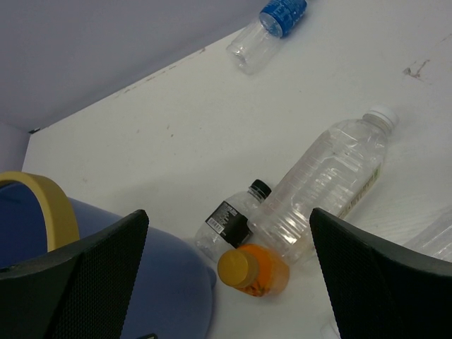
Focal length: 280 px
The white cap at (382, 118) would end up on which side, right or left, if the picture were turned through 180°? Format: JSON Answer: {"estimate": "left"}
Should a rope on the white cap at (382, 118) be pulled leftwards to centre it in the frame? Format: JSON Answer: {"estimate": "yes"}
